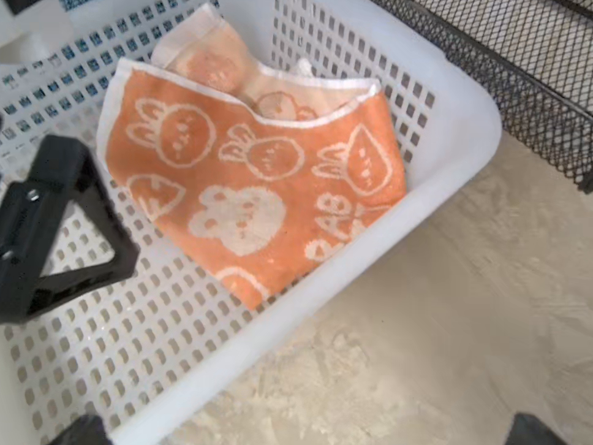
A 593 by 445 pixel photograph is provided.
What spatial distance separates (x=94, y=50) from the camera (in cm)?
30.1

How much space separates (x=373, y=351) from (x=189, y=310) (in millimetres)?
125

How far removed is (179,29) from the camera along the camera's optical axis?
28.6cm

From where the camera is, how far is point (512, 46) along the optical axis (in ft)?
1.102

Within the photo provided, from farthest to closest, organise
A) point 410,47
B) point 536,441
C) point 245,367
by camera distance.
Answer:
point 410,47 > point 245,367 > point 536,441

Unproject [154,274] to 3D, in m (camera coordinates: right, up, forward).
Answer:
(-0.100, -0.034, 0.298)

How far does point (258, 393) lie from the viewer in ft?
0.849

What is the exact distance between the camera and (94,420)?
0.094 m

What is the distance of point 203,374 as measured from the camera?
0.163 metres

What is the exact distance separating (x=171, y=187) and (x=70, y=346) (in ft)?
0.384

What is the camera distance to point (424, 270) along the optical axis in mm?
287

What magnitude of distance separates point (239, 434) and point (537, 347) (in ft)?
0.618

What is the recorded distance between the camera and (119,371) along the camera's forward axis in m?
0.268

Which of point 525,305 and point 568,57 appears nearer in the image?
point 525,305

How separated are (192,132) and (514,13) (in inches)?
10.56

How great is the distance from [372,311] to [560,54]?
9.15 inches

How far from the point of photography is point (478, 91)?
22.0 cm

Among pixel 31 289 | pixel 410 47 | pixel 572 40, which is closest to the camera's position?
pixel 31 289

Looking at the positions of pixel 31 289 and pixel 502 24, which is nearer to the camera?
pixel 31 289

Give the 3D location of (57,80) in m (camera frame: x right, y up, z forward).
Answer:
(-0.171, 0.096, 0.299)

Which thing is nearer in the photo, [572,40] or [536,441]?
[536,441]

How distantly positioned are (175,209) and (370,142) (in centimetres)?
14.1

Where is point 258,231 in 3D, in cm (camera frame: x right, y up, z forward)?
(-2.4, -0.5, 26.7)
